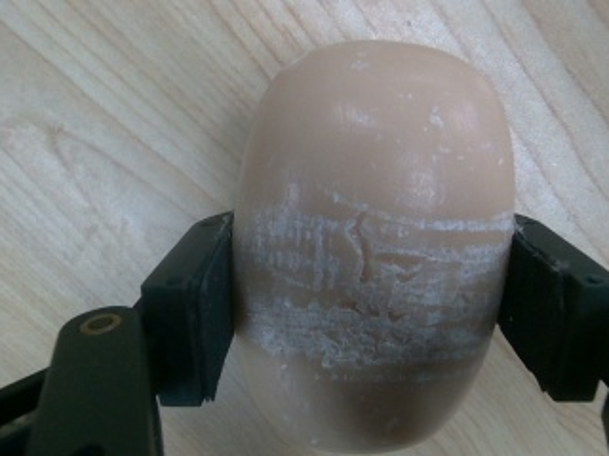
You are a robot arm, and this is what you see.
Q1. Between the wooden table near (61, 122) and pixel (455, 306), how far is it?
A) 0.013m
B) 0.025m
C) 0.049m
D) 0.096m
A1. D

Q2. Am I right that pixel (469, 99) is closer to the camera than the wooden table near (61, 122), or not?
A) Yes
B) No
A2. A

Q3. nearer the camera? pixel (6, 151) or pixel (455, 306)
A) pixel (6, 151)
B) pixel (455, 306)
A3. B

